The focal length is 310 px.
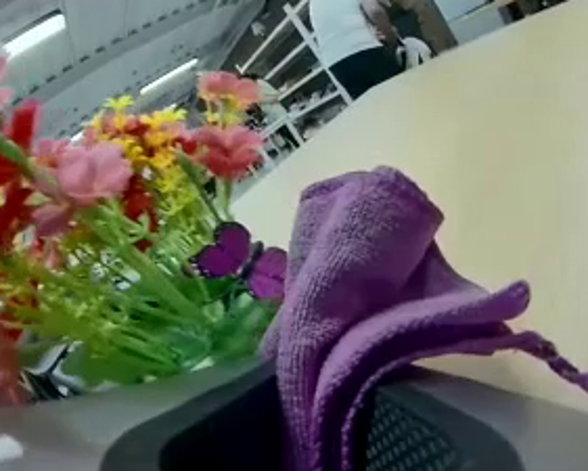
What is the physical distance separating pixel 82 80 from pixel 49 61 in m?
0.671

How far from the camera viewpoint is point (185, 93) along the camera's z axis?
5298 mm

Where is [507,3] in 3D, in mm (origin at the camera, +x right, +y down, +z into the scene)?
(1285, -1386, 1363)

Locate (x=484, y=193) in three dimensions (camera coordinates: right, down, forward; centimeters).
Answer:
(14.0, -2.9, 20.7)

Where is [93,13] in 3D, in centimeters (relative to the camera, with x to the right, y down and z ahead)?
(-230.4, -241.0, 272.2)

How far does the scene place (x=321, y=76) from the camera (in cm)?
450.2

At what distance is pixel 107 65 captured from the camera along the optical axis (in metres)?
3.773

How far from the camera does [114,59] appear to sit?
146.40 inches

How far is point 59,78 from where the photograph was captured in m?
3.394

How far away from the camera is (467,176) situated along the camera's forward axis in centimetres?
23.9

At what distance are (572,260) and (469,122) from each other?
0.253 metres

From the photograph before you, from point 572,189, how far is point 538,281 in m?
0.073

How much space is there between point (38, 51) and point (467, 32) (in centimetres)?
459.0

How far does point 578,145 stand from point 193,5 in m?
5.562

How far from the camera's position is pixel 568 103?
209mm

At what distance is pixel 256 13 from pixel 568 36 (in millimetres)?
5624

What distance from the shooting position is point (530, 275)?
0.133 m

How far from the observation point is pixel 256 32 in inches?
184.10
